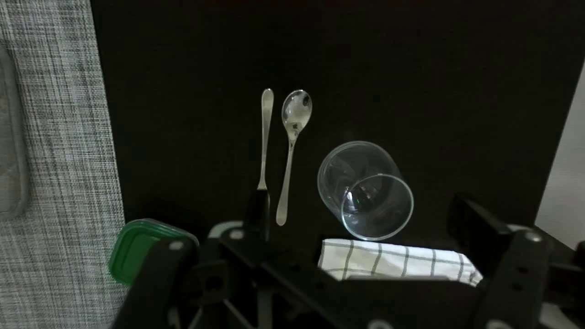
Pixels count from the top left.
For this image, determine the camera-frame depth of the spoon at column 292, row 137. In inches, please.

Depth: 15.3 in.

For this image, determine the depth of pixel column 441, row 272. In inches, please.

Depth: 18.4 in.

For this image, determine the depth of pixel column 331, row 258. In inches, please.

Depth: 17.6 in.

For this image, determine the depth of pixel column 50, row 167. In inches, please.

Depth: 15.0 in.

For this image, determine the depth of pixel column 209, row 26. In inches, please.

Depth: 13.6 in.

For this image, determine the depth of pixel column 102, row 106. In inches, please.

Depth: 14.3 in.

